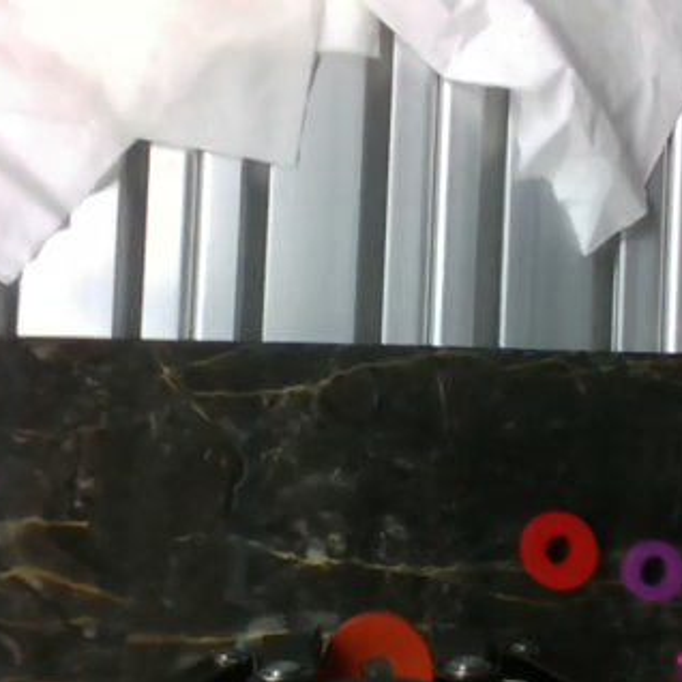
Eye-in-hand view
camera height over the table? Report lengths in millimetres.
317 millimeters
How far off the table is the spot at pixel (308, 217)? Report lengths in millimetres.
0 millimeters
